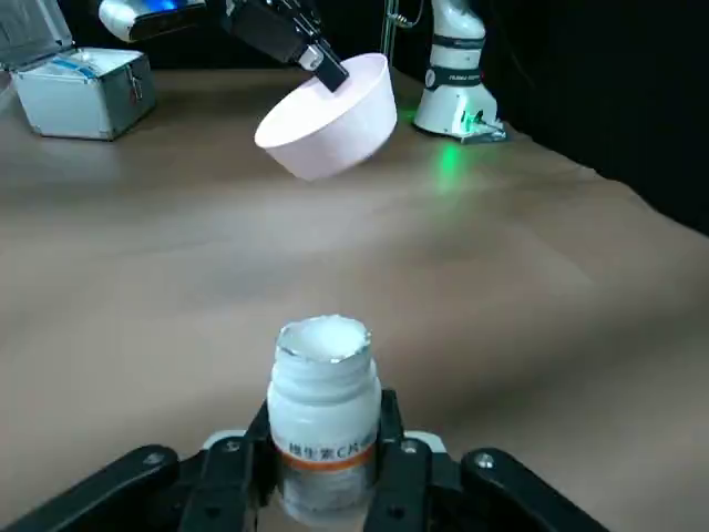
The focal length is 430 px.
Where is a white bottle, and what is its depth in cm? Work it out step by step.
Pixel: (326, 388)
Opposite edges: (270, 421), (378, 421)
Span in pixels = 378 - 270 = 108 px
Actual span ~ 3.0 cm
Depth = focal length * actual span / span in pixels = 430 * 3.0 / 108 = 11.9 cm
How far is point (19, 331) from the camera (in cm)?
44.5
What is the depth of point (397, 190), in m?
0.768
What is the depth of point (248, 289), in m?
0.525
